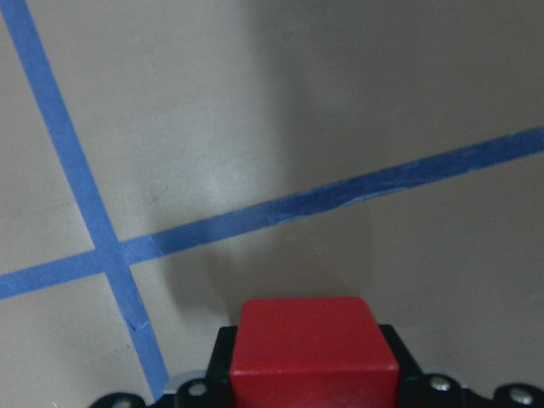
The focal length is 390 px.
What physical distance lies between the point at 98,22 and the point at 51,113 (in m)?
0.038

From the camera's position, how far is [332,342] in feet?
0.412

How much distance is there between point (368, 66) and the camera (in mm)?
146

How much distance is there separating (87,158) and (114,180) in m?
0.013

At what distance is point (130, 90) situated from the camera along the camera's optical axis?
0.147 meters

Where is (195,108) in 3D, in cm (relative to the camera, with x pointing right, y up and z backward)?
(-2.9, 3.7, -14.9)

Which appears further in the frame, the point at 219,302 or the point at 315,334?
the point at 219,302

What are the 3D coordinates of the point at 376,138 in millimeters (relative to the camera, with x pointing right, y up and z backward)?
(39, 26, -151)

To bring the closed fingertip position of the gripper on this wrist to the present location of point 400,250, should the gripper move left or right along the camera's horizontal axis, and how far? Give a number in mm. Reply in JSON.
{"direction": "right", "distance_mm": 39}

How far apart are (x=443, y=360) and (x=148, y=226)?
0.454ft

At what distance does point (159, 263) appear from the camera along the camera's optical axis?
0.529 feet

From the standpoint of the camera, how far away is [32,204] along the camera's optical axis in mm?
155

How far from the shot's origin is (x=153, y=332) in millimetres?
168

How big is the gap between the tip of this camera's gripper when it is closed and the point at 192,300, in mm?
50

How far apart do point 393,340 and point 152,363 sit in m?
0.102

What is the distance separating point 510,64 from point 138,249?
0.524 ft

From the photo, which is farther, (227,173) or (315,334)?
(227,173)

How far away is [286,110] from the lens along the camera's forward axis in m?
0.149

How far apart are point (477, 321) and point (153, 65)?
0.167 metres

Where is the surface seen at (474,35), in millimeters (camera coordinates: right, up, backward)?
(73, 62, -144)

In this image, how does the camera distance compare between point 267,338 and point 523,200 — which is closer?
point 267,338

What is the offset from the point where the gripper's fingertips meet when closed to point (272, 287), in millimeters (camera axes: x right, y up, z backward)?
(-13, 23, -4)

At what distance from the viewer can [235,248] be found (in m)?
0.160

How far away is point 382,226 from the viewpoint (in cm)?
15.9
